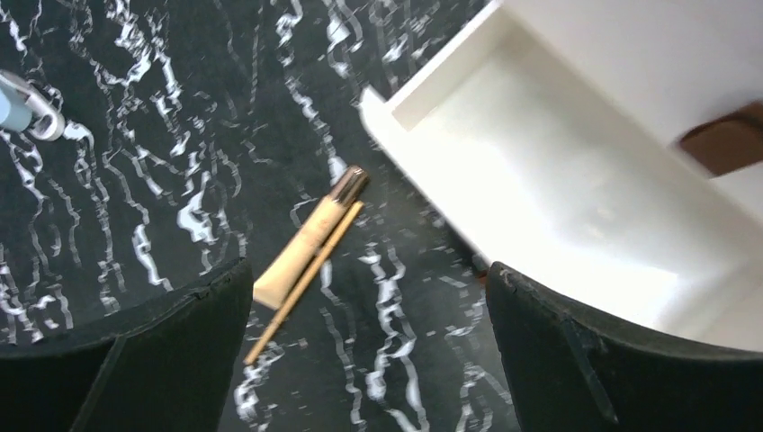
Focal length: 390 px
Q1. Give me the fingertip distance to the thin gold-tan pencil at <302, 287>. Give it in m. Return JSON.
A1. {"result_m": 0.158}

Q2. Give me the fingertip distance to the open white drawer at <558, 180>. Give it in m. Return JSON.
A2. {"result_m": 0.185}

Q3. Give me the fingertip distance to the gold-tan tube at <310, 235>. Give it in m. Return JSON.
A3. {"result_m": 0.140}

